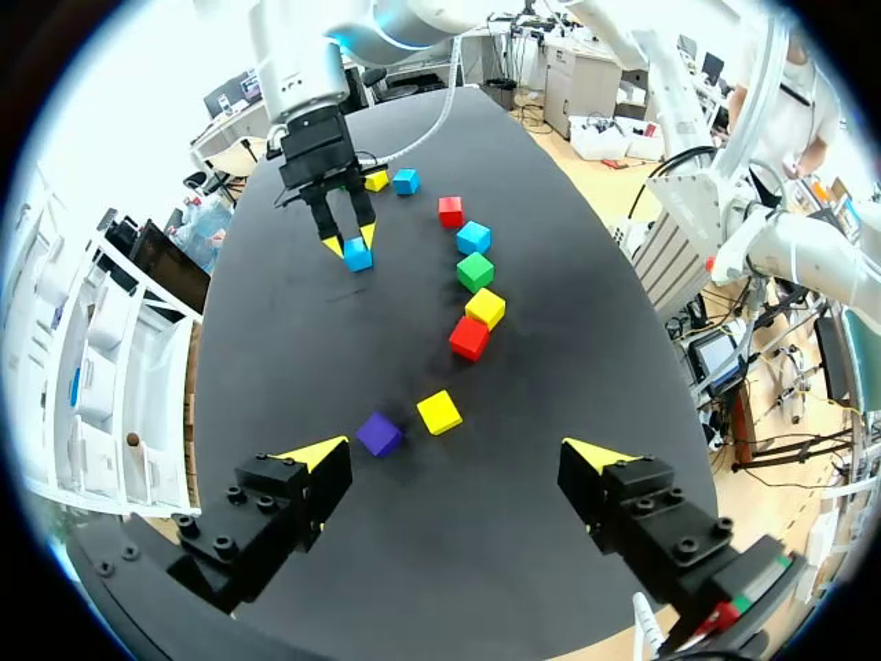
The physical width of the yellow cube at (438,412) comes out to 1.3 in.
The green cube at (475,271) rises 1.1 in from the tabletop.
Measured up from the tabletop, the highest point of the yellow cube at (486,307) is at 1.1 in.
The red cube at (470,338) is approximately 1.3 in in width.
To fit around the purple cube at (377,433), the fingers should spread 1.4 in.
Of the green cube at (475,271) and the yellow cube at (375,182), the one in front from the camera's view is the green cube.
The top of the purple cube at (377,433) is 1.1 in above the tabletop.
